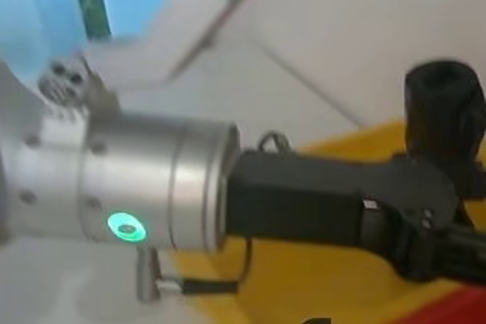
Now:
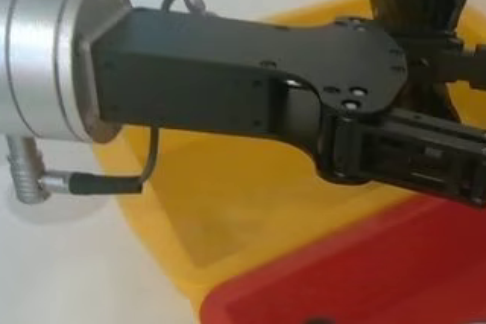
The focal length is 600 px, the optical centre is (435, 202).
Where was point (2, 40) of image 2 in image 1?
[168, 177]
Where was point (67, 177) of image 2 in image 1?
[180, 281]
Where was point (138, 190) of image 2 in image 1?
[235, 292]
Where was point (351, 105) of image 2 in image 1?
[426, 223]
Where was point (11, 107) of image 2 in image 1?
[164, 225]
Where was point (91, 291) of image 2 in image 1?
out of view
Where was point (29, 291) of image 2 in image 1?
out of view
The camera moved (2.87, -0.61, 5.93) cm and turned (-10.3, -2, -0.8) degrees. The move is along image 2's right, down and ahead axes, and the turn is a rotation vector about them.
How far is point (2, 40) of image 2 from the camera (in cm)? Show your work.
Same point in image 1: (168, 177)
Lens distortion: too large to triangulate
Depth ≈ 16.8 cm
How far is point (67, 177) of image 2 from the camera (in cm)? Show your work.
Same point in image 1: (180, 281)
Lens distortion: small
Without the rotation = (180, 281) rotated by (10.3, 2, 0.8) degrees = (206, 169)
Shift in x = 206 - 67 = 139 px
Pixels from centre = 206 - 435 = -229 px
Depth = (focal length * move right - pixels from centre * move ahead) / shift = (600 * 2.87 - (-229) * 5.93) / 139 = (1722 - (-1357.97)) / 139 = 3079.97 / 139 = 22.2 cm
